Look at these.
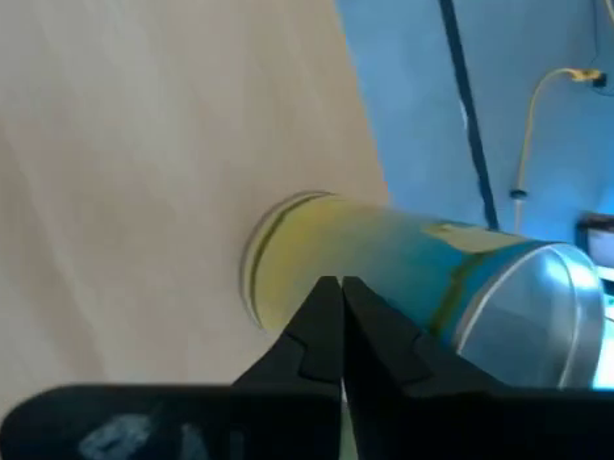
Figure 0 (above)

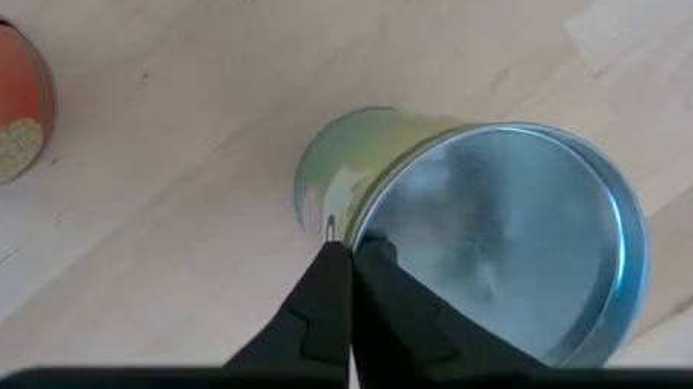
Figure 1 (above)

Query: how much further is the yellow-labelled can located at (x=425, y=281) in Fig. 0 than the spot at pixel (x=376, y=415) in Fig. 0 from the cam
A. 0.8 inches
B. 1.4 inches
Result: B
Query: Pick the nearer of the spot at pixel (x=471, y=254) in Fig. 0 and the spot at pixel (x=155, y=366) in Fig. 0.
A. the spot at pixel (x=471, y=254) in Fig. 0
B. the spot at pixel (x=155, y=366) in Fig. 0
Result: A
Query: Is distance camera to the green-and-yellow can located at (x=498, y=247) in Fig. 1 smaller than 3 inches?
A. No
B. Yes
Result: A
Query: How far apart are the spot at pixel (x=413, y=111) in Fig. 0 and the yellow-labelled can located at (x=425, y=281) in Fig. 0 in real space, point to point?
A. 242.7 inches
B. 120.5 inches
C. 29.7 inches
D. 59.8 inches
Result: D
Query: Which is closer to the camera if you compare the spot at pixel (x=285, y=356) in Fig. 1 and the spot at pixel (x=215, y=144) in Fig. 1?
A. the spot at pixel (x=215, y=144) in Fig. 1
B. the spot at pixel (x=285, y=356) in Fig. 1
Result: B
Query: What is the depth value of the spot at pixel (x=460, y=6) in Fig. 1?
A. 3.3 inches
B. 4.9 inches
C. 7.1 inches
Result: C
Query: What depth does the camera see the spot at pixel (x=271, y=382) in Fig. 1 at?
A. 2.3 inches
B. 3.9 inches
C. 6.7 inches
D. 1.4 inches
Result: D
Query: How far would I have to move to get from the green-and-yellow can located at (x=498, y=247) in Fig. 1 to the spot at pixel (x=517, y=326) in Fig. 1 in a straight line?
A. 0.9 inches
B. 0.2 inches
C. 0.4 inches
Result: A
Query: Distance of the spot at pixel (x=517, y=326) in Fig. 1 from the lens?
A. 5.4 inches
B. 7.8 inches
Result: A
